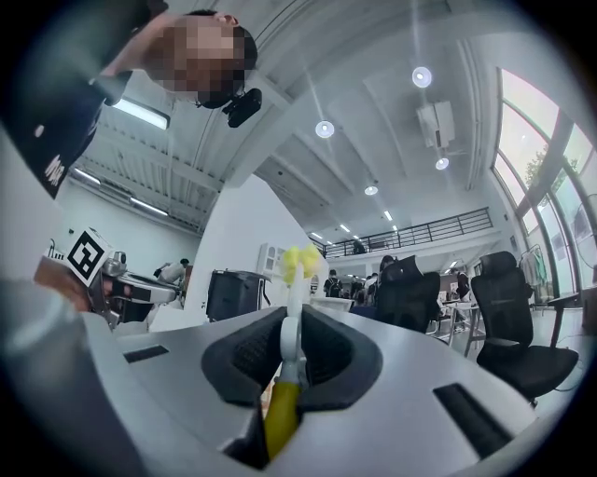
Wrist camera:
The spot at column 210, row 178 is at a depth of 88 in.
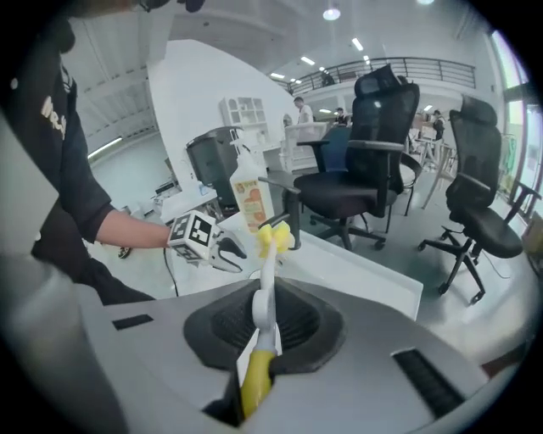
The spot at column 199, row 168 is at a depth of 59 in.
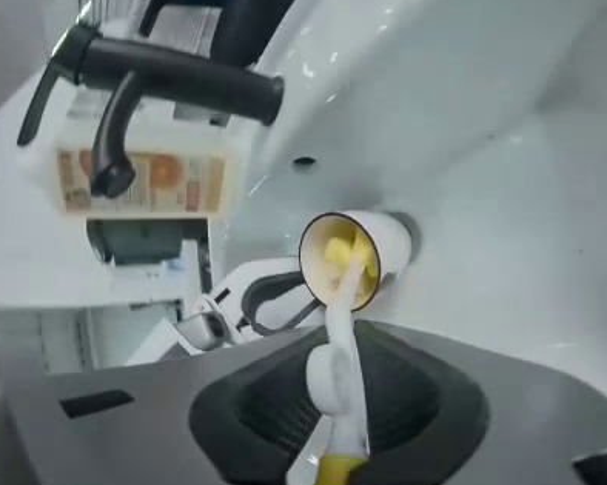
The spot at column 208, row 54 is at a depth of 40 in.
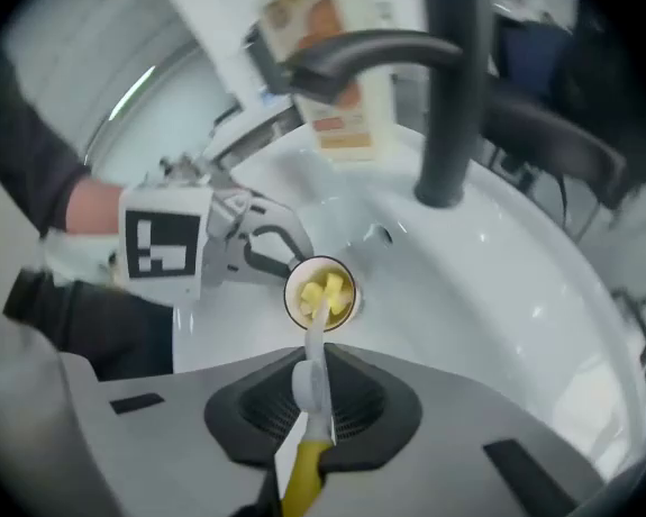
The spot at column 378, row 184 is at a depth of 7 in.
